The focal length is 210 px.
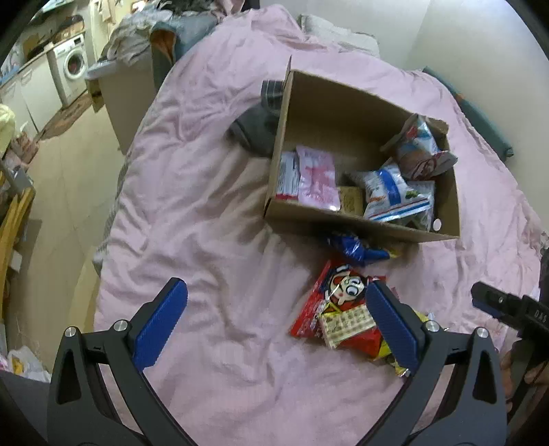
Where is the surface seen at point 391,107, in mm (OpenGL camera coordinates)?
(169, 165, -243)

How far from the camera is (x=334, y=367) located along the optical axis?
0.185m

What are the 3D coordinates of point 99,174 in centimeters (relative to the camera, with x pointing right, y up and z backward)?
(-97.2, 25.6, -84.2)

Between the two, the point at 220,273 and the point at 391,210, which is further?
the point at 391,210

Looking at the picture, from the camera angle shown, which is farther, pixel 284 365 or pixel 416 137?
pixel 416 137

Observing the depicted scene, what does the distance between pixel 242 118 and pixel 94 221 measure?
899 millimetres

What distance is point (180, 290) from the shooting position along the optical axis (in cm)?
9.6

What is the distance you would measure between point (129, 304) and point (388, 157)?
42.6cm

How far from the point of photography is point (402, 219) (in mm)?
270

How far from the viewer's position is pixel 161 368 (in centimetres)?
15.4

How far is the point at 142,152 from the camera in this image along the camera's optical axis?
0.279 m

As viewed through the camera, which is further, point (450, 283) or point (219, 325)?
point (450, 283)

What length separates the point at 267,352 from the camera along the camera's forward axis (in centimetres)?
18.7

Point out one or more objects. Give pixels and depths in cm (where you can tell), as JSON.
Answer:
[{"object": "red cartoon-face packet", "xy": [340, 302], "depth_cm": 19.9}, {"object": "washing machine", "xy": [70, 65]}, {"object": "grey garment", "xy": [257, 127], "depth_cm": 32.5}, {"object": "open cardboard box", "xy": [343, 103], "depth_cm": 26.3}, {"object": "blue packet", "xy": [357, 249], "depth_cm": 22.3}]

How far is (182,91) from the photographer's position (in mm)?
319

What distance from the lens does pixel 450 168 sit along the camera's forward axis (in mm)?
244

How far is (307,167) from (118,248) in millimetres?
278

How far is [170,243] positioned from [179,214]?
0.043 m
